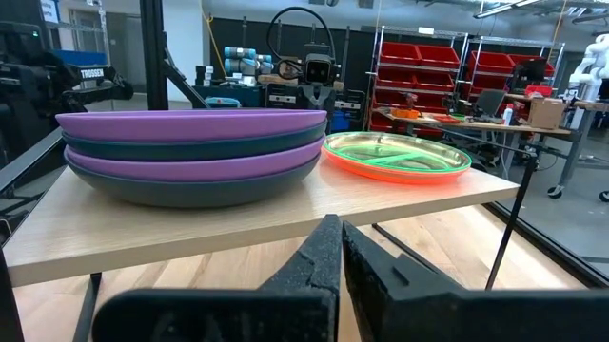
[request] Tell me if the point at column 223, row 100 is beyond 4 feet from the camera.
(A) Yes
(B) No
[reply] A
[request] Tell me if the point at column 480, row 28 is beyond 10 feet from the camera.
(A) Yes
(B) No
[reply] A
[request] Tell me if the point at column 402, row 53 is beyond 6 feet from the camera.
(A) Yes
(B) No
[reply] A
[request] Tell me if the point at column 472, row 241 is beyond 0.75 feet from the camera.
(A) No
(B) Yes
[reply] B
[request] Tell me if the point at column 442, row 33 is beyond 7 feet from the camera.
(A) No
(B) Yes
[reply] B
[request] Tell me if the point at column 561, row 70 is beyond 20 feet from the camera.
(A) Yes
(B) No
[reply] B
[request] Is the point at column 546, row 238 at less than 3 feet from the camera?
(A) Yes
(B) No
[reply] A
